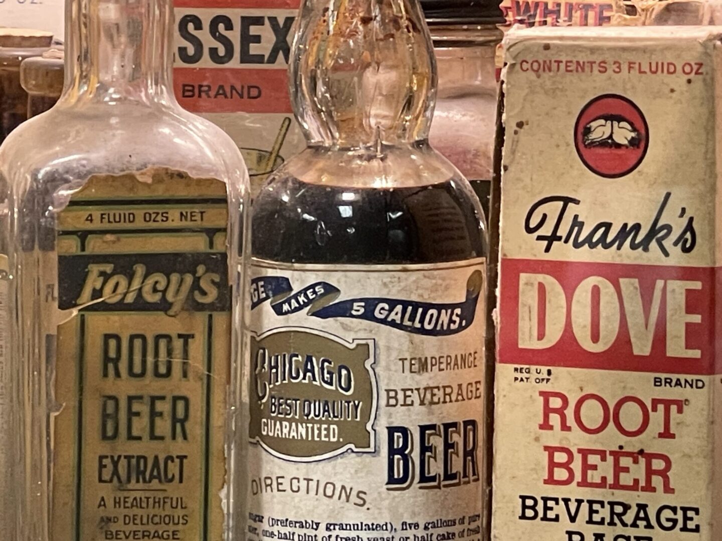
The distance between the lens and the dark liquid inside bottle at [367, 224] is 35.1 centimeters.
